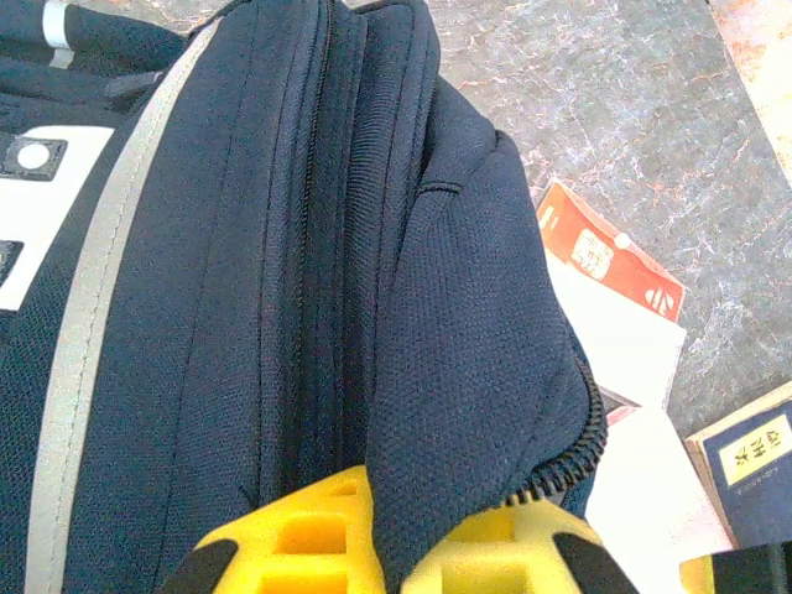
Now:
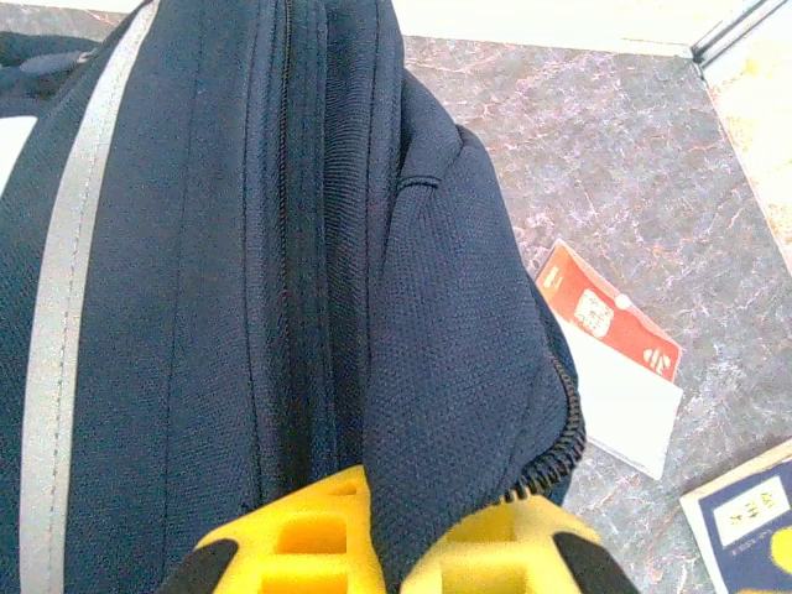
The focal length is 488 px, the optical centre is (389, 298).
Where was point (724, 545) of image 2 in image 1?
[729, 484]
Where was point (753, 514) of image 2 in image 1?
[758, 453]
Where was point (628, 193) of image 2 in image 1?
[627, 127]
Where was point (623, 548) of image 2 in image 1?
[624, 493]
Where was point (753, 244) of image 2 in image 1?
[760, 178]
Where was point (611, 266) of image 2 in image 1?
[610, 205]
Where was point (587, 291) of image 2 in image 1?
[585, 231]
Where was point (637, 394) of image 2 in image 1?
[639, 336]
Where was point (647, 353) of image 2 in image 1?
[649, 293]
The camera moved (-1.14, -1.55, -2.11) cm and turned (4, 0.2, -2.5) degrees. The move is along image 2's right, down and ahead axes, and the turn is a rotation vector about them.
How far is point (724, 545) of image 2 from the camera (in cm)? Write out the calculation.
Same point in image 1: (729, 484)
Lens distortion: small
Without the rotation = (729, 484) rotated by (-4, -0.2, 2.5) degrees = (728, 539)
Shift in y = 539 - 545 = -6 px, too small to triangulate
Depth by eye ≈ 41.2 cm
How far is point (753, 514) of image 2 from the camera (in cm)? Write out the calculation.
Same point in image 1: (758, 453)
Lens distortion: small
Without the rotation = (758, 453) rotated by (-4, -0.2, 2.5) degrees = (757, 507)
Shift in y = 507 - 514 = -7 px, too small to triangulate
Depth by eye ≈ 42.9 cm
